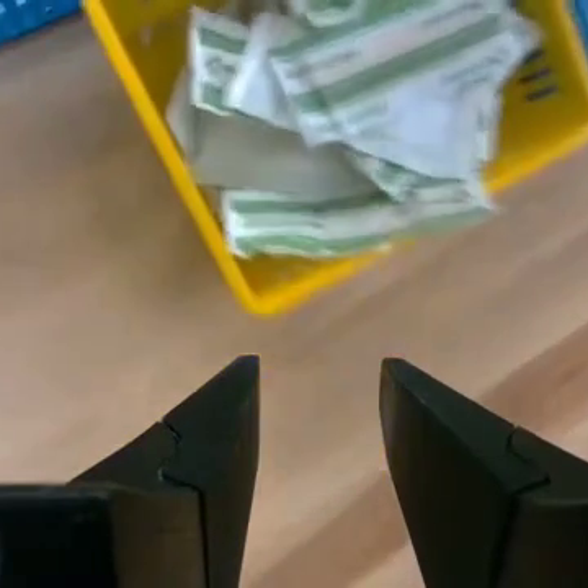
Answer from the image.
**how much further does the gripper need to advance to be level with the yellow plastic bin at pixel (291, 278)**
Estimated 66 millimeters.

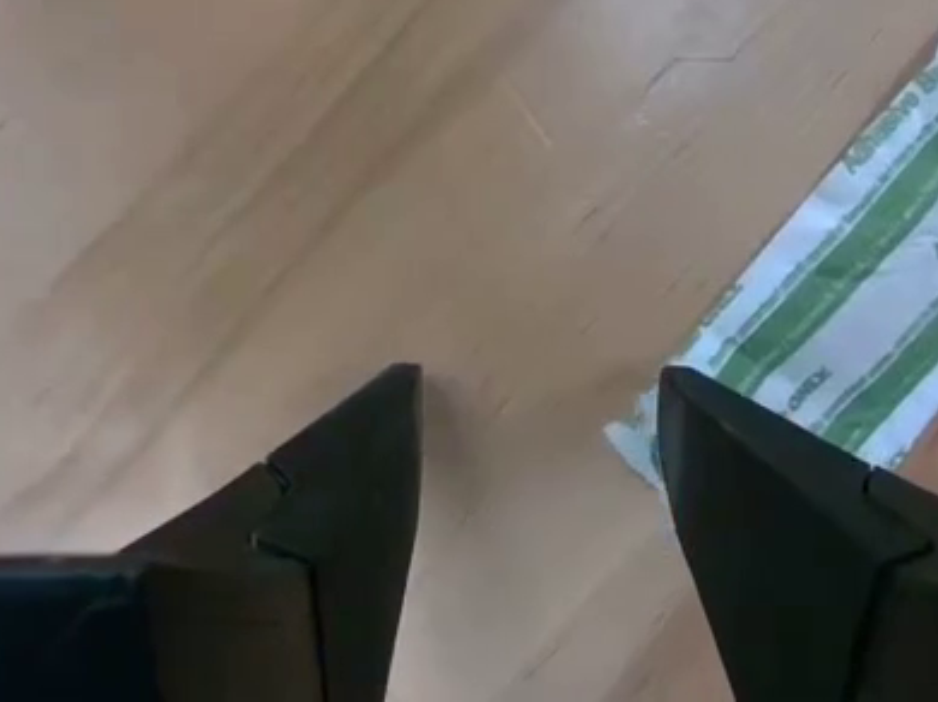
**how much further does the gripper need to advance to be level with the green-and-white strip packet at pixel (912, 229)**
Estimated 14 millimeters.

